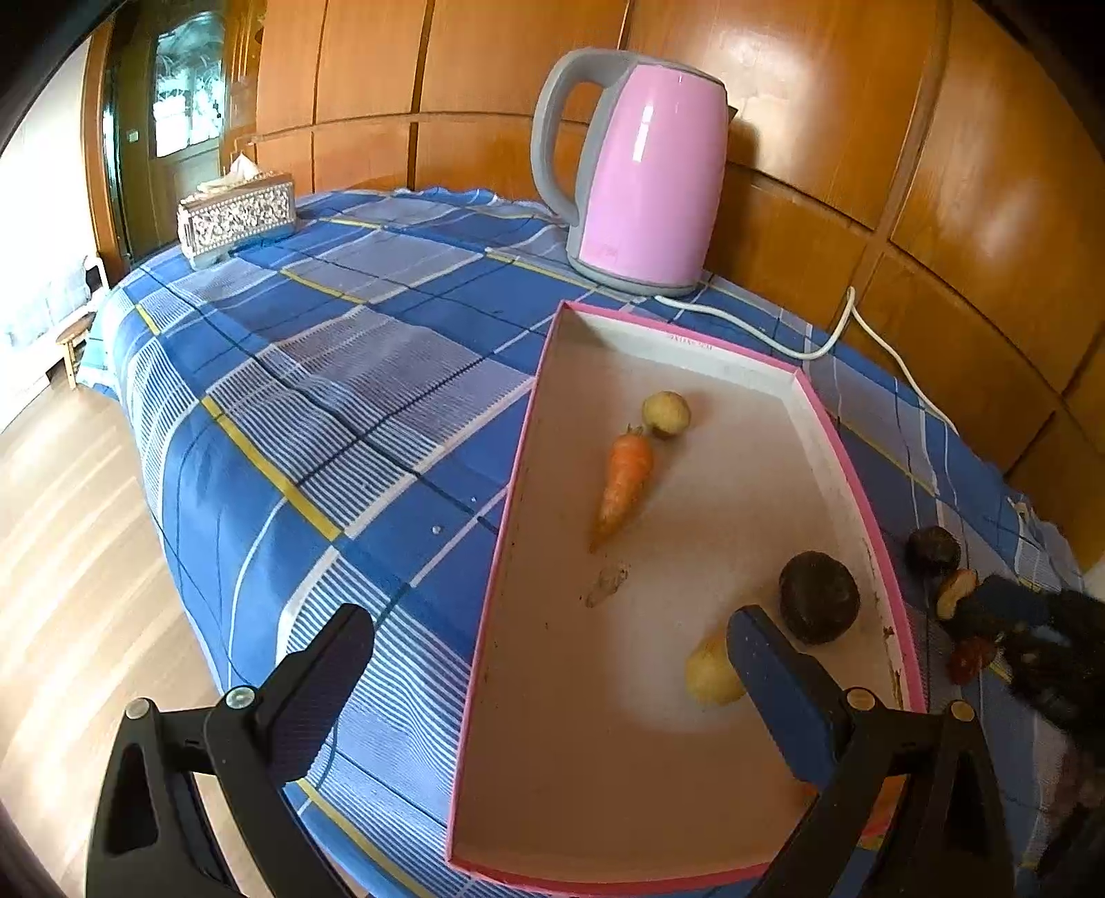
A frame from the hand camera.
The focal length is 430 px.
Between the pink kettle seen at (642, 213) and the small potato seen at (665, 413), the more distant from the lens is the pink kettle.
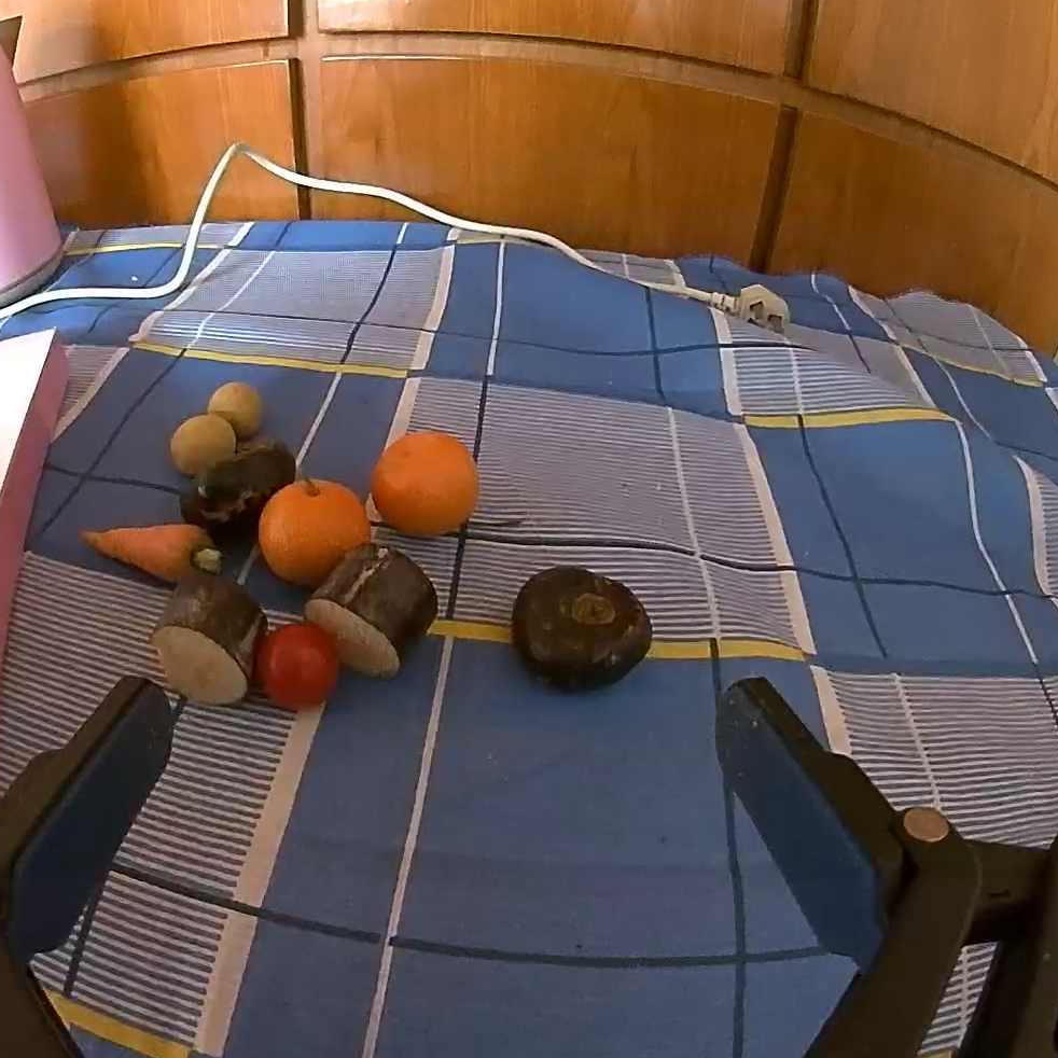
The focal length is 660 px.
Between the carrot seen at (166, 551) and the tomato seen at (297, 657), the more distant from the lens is the carrot.
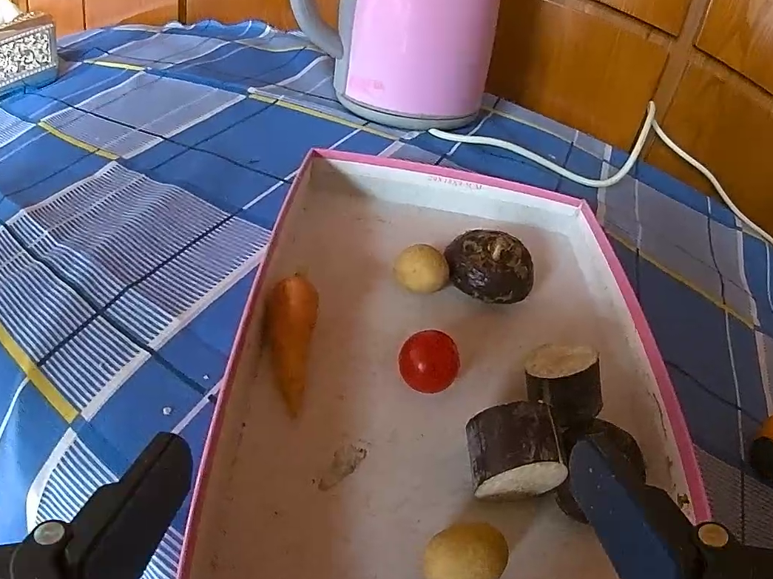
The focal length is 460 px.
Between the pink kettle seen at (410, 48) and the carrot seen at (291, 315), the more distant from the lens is the pink kettle.
